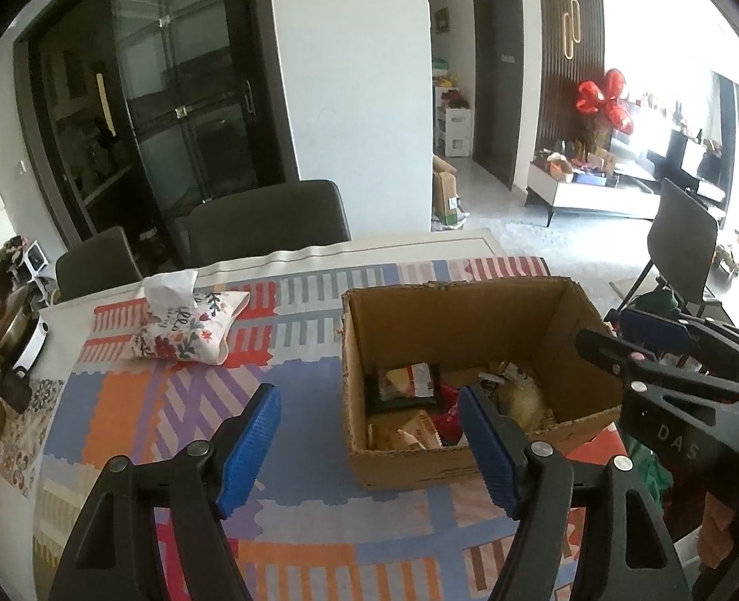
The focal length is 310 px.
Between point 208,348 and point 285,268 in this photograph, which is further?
point 285,268

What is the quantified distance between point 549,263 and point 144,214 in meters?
3.020

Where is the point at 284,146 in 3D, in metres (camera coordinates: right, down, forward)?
(-0.353, -0.641, 1.124)

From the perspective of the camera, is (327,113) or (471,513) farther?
(327,113)

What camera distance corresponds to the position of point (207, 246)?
0.614 meters

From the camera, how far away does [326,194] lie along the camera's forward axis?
613mm

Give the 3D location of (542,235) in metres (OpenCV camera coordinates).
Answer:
(1.229, -0.468, 1.900)

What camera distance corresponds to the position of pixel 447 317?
294 mm

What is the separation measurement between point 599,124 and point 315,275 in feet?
8.318

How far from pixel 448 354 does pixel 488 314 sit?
0.233 ft

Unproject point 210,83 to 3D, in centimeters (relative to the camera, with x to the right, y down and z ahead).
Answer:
(-68.3, -94.3, 94.1)

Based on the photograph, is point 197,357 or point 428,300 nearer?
point 428,300

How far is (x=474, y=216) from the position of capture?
2.115 meters

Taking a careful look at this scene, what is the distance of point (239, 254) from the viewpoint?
62.7cm

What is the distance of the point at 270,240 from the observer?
628 mm

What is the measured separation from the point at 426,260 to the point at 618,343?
42.7cm

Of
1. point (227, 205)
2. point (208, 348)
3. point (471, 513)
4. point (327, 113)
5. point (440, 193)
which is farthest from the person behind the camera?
point (440, 193)

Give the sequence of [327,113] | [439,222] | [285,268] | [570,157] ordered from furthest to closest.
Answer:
[570,157]
[439,222]
[327,113]
[285,268]

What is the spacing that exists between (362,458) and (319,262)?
0.433m

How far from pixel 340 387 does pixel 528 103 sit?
101.27 inches

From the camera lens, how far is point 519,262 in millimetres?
517

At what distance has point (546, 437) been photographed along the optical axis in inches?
6.66

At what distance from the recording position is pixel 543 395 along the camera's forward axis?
320 millimetres
